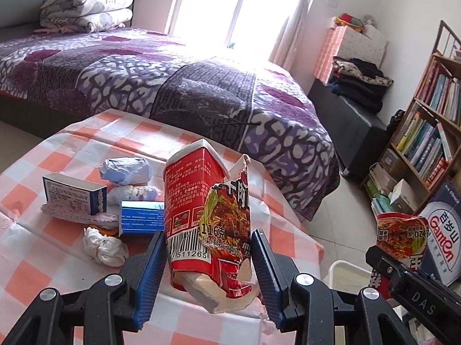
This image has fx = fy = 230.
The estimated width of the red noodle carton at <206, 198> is 44 mm.
